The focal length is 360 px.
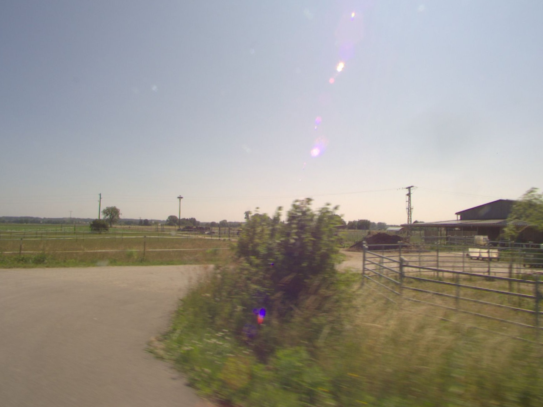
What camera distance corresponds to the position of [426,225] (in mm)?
57304

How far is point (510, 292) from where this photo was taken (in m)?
14.6

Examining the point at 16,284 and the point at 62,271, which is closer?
the point at 16,284

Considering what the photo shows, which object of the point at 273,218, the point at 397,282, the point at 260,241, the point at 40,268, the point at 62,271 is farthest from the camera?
the point at 397,282

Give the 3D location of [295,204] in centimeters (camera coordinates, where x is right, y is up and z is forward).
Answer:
(44, -3, 650)

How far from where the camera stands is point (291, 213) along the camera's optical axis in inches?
237

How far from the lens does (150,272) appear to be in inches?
507

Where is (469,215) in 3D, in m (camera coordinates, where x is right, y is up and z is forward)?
(32.71, -1.93, 58.71)

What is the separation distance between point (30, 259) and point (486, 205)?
59023 millimetres

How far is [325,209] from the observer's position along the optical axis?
20.5 ft

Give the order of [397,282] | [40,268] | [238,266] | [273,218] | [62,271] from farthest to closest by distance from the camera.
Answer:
[397,282] > [40,268] > [62,271] > [238,266] > [273,218]

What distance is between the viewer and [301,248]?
5.85m

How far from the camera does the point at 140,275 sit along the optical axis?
1160 centimetres

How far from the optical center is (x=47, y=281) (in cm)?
947

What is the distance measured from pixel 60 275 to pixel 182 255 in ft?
45.5

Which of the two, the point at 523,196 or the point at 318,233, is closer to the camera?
the point at 318,233

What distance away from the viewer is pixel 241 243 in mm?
7946

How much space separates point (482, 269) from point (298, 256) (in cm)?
2114

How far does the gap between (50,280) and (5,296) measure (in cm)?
253

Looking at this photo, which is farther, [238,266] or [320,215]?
[238,266]

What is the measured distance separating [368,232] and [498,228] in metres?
26.4

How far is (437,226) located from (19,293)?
56358mm

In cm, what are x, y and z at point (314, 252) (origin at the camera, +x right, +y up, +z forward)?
(73, -81, 619)
